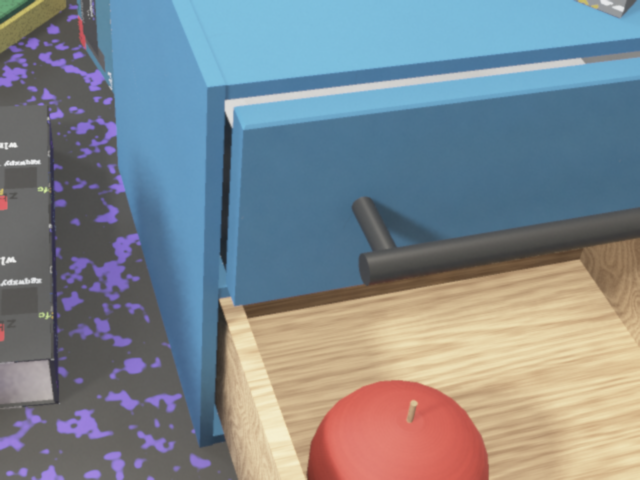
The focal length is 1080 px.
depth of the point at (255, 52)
Estimated at 13.9 inches.
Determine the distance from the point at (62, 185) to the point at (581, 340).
Estimated: 11.1 inches.
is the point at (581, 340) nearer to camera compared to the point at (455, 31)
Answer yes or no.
no
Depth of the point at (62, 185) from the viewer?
It's roughly 22.8 inches from the lens.
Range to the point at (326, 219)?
14.8 inches from the camera.
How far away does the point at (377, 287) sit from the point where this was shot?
20.7 inches or so.
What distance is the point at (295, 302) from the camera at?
About 20.2 inches from the camera.
